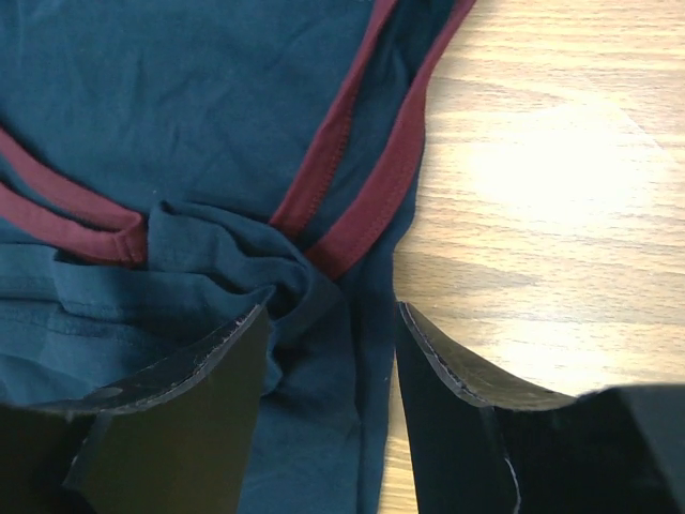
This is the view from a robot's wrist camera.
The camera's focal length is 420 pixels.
Of the two, point (x=108, y=396) and point (x=338, y=276), which one is farther back? Tell me briefly.
Answer:
Farther: point (x=338, y=276)
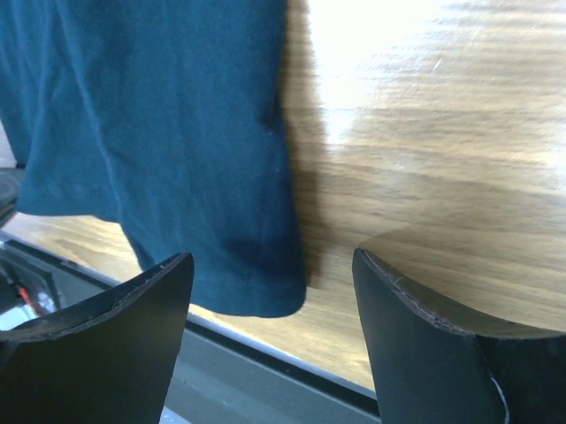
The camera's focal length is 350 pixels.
Of the two, point (x=526, y=185) and point (x=57, y=102), which one is farther back? Tell me briefly.
Answer:
Farther: point (x=57, y=102)
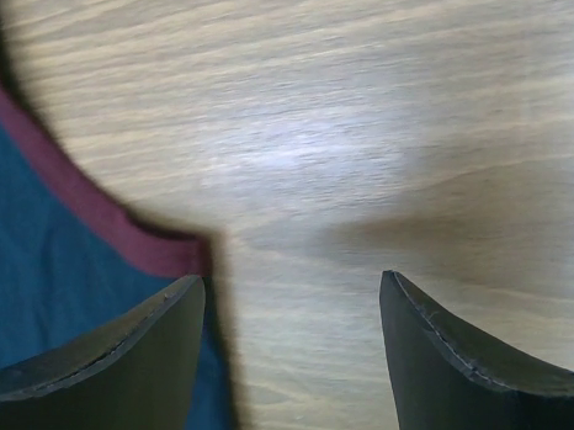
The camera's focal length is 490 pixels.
Of the two, point (x=285, y=162) and point (x=535, y=149), which one is farther back? Tell me briefly.
Answer:
Farther: point (x=285, y=162)
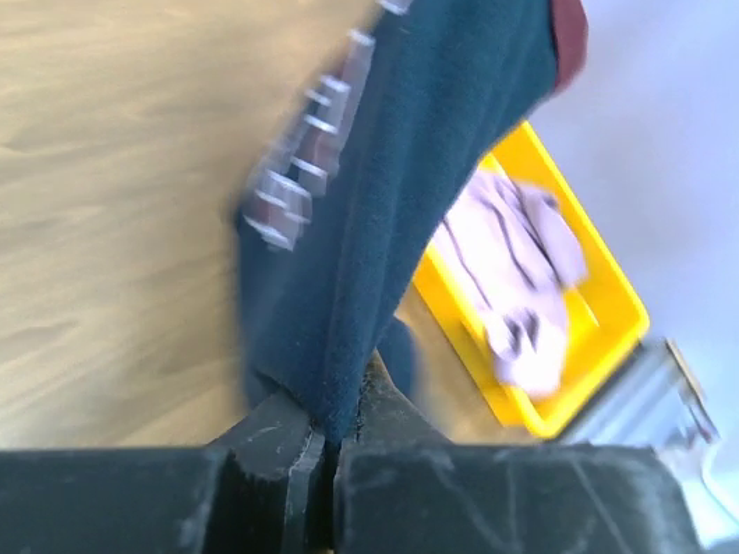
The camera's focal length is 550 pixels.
Of the two, point (x=699, y=21) and point (x=633, y=141), which one is farther back? Tell me briefly.
Answer:
Farther: point (x=633, y=141)
